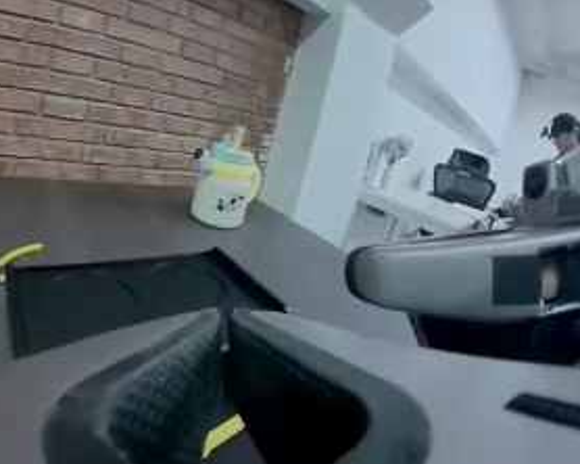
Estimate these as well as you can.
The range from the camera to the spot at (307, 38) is 102.0 cm.
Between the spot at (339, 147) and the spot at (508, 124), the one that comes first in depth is the spot at (339, 147).
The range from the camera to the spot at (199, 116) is 89.6 cm.
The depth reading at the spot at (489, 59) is 260.4 cm.
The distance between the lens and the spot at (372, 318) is 51.0 cm.
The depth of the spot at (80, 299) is 23.2 cm.
